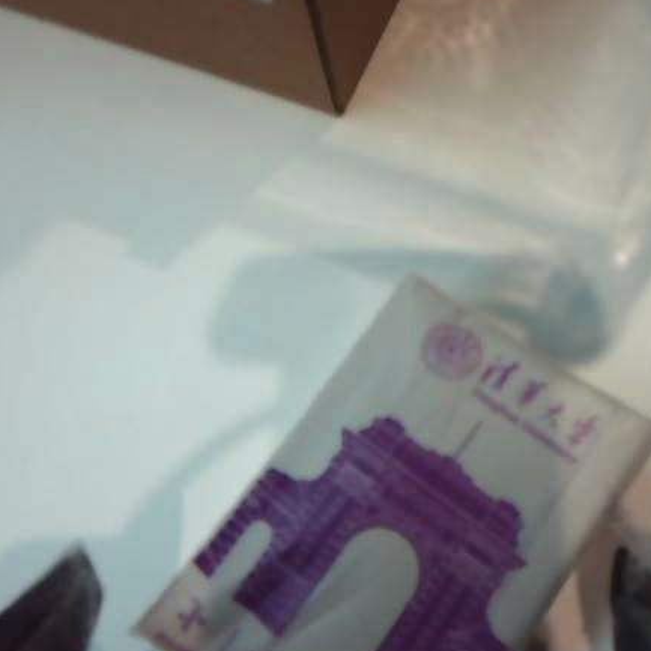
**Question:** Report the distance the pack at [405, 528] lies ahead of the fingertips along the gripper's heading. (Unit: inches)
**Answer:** 0.3 inches

